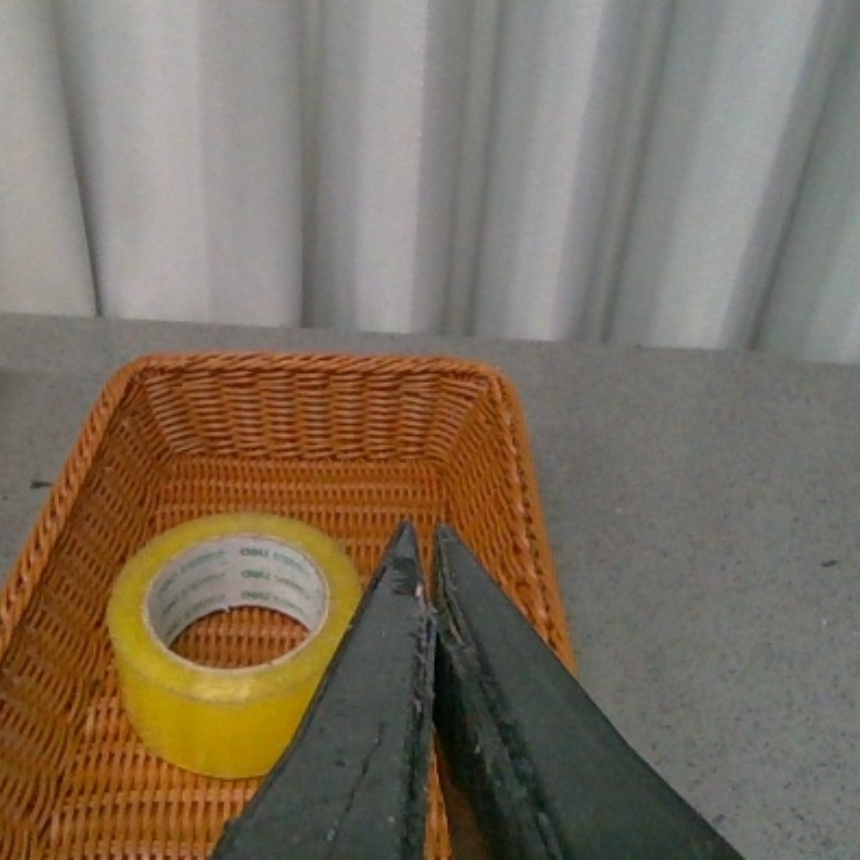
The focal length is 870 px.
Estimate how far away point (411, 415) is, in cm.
54.0
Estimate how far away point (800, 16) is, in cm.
56.1
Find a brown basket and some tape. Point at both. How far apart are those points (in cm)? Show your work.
Brown basket: pixel (355, 446), depth ≈ 54.3 cm
Tape: pixel (213, 719), depth ≈ 33.5 cm
Difference in the image plane ≈ 10.3 cm
Depth difference = 54.3 - 33.5 = 20.8 cm
Distance = √(difference in the image plane² + depth difference²) = √(10.3² + 20.8²) = 23.2 cm
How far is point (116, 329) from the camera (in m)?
0.713
